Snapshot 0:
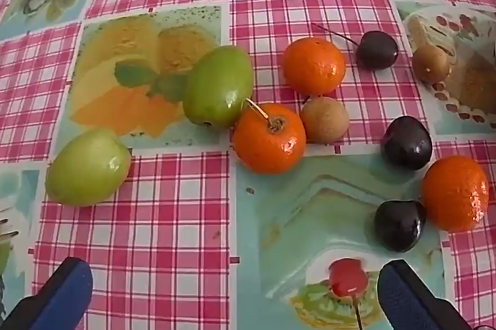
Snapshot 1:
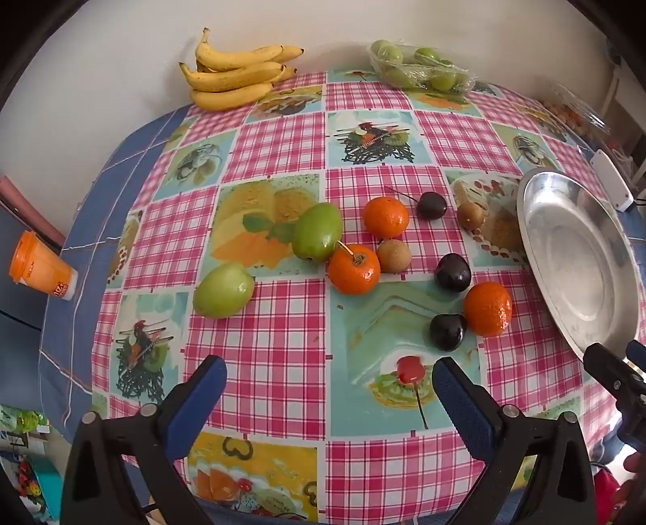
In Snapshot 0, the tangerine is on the right.
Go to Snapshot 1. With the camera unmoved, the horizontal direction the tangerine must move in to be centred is left.
